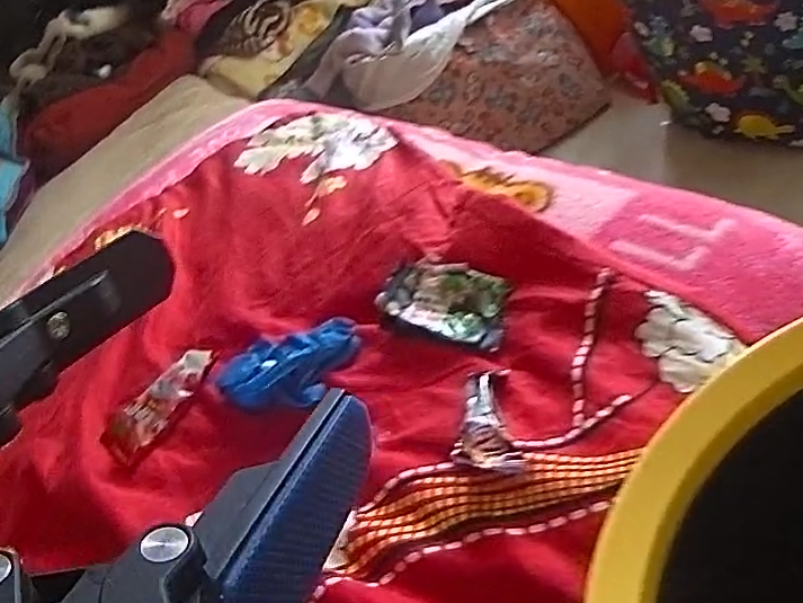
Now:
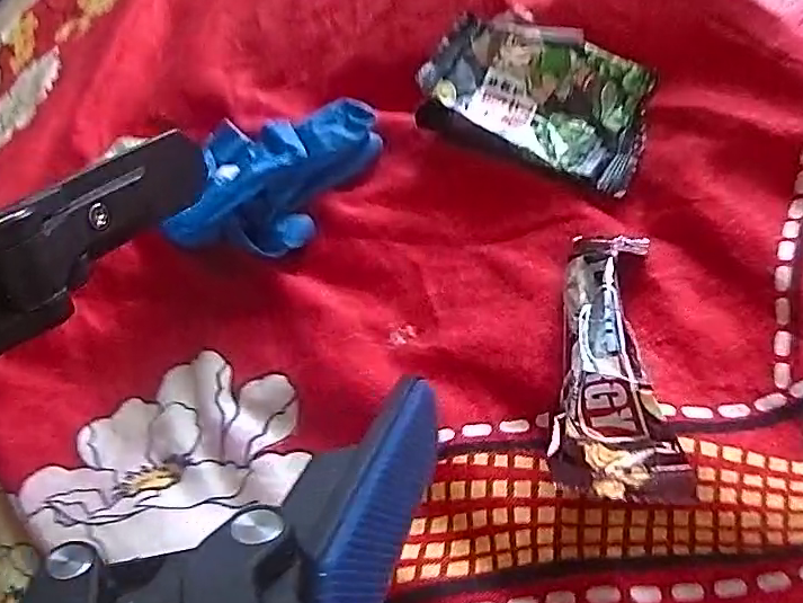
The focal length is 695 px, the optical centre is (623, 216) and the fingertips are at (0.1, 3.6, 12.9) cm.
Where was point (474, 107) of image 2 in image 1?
[411, 314]
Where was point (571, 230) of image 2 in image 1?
[468, 371]
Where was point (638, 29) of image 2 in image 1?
[497, 257]
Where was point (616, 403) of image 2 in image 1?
[488, 436]
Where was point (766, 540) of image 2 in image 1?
[571, 493]
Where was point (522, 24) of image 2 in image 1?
[432, 263]
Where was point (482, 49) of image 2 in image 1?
[411, 280]
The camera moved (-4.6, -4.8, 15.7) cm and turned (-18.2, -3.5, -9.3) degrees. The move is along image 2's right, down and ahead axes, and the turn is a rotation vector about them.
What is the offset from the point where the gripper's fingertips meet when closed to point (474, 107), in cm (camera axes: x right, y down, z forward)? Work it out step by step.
Same point in image 1: (411, 314)
Lens distortion: too large to triangulate
Depth ≈ 21.2 cm
Right of the camera ≈ -4.7 cm
Down from the camera ≈ -3.4 cm
From the fingertips = (right, down, depth) − fingertips = (-4.7, -3.4, 21.2) − (0.1, 3.6, 12.9) = (-4.8, -7.0, 8.3) cm
Between the fingers? no
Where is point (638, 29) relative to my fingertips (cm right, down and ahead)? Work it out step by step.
Same point in image 1: (497, 257)
Lens distortion: small
Corrected for the turn = (497, 257) rotated by (18.2, 3.5, 9.3) degrees = (550, 15)
Shift in x = 550 − 638 = -88 px
Pixels from centre = 550 − 623 = -73 px
Depth = (focal length × move right − pixels from centre × move ahead) ÷ shift = (695 × (-4.6) − (-73) × 15.7) ÷ (-88) = (-3197 − (-1146.1)) ÷ (-88) = -2050.9 ÷ (-88) = 23.3 cm
Right of the camera = (x − centre x) × depth ÷ focal length = (638 − 623) × 23.3 ÷ 695 = 0.5 cm
Down from the camera = (y − centre y) × depth ÷ focal length = (29 − 216) × 23.3 ÷ 695 = -6.3 cm
From the fingertips = (right, down, depth) − fingertips = (0.5, -6.3, 23.3) − (0.1, 3.6, 12.9) = (0.4, -9.9, 10.4) cm
Between the fingers? no
